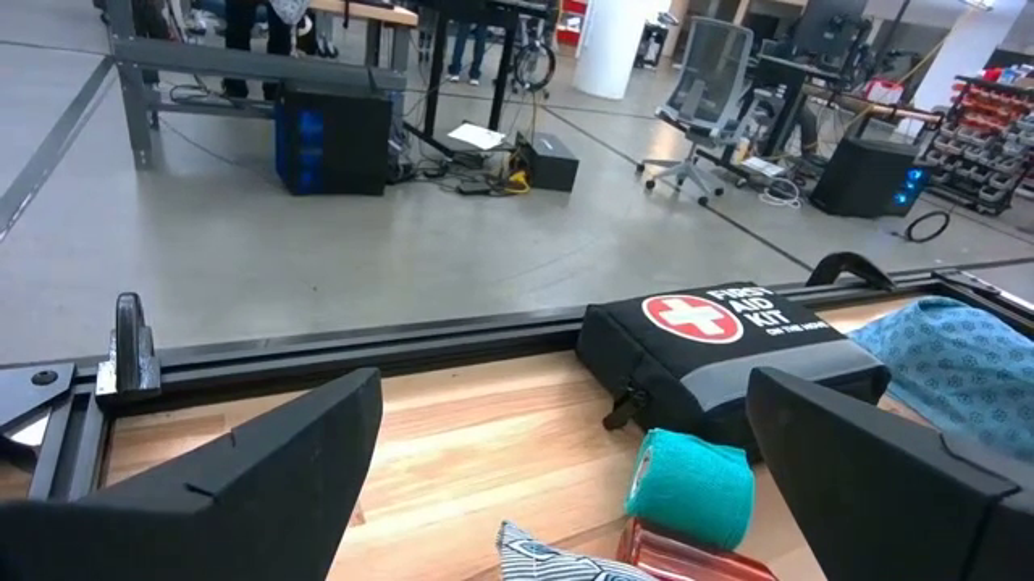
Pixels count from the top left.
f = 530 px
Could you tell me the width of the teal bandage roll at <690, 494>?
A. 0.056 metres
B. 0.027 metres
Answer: A
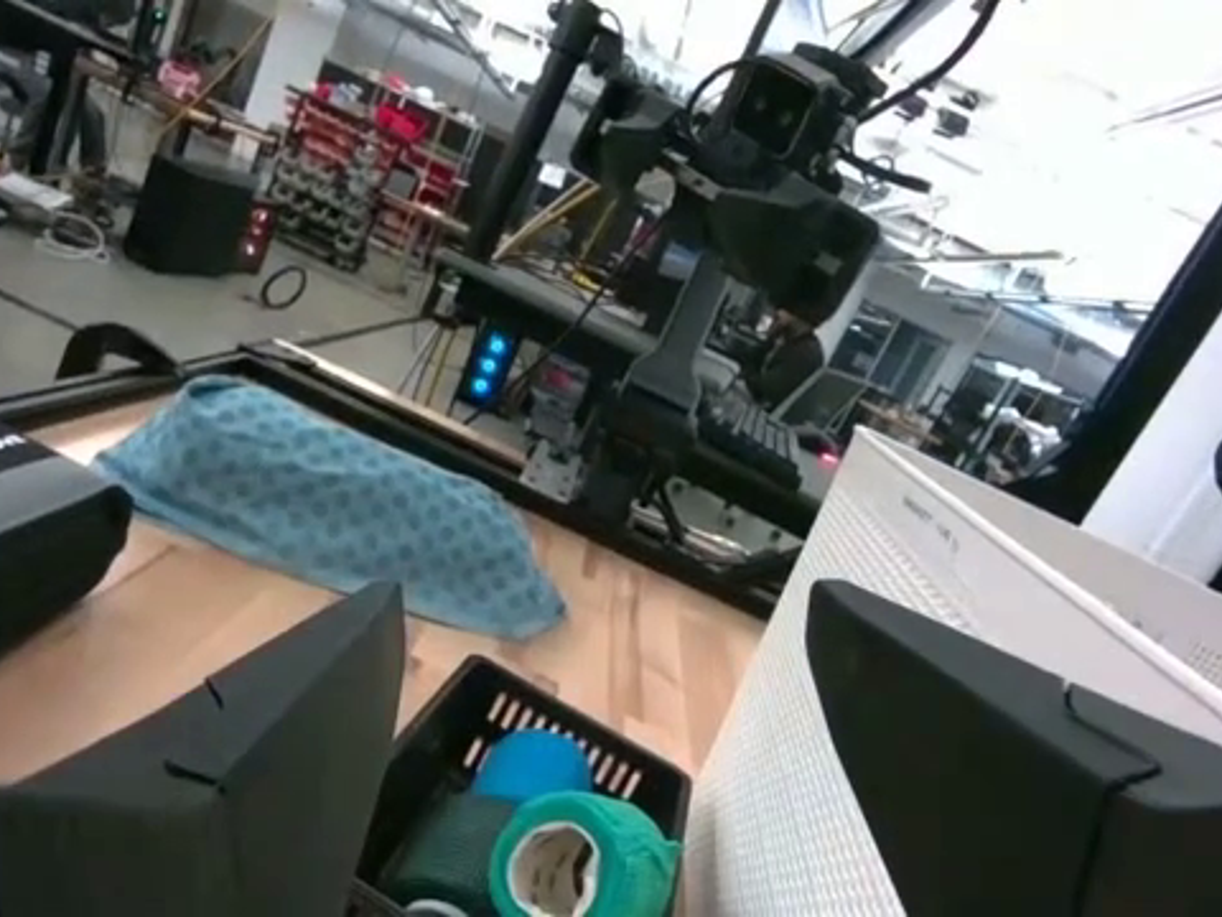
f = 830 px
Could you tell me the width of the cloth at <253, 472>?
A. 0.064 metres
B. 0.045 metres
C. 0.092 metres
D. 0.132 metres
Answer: C
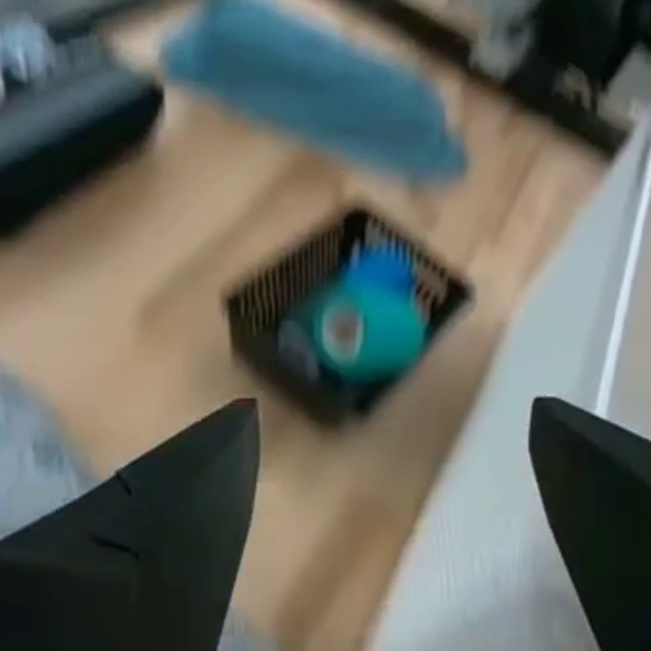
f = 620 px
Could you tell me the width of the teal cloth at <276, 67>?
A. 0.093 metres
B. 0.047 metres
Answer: A
